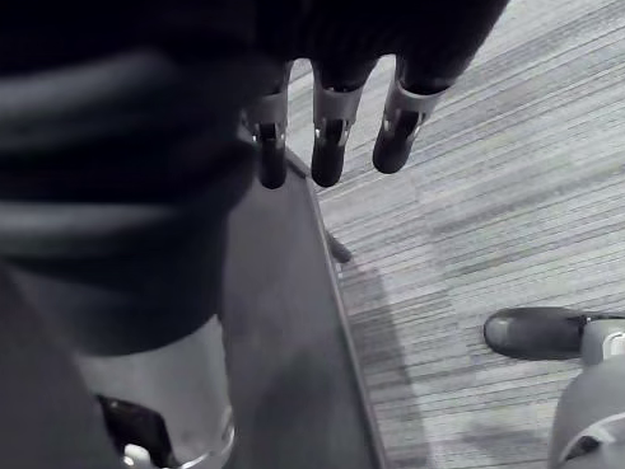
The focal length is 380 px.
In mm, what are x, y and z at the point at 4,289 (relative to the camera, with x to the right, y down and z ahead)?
(-63, 11, 72)

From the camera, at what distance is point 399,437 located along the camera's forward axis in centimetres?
59.9

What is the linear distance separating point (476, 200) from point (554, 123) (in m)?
0.151

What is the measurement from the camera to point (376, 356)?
644mm

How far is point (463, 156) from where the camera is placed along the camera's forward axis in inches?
26.72

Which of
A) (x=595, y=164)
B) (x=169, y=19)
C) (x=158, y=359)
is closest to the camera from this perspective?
(x=169, y=19)

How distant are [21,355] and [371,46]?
0.292ft

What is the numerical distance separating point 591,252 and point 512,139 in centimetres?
20.5

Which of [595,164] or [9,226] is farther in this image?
[595,164]

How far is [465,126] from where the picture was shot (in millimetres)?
691

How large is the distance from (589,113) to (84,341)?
74.1 centimetres

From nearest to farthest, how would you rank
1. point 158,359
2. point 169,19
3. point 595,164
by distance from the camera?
point 169,19, point 158,359, point 595,164

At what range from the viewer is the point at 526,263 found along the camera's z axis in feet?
1.979

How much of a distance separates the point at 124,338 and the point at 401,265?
63.3 cm

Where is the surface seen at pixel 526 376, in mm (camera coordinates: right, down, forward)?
(302, 204, 564)

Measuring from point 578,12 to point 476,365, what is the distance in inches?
22.30

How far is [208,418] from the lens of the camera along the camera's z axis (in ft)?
0.248

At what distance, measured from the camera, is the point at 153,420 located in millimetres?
70

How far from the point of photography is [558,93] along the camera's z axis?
652 millimetres

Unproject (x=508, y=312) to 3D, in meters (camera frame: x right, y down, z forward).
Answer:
(0.286, 0.116, 0.593)

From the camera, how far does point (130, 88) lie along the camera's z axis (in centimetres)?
4.3

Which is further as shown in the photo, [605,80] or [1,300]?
[605,80]

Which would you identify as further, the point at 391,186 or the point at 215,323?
the point at 391,186
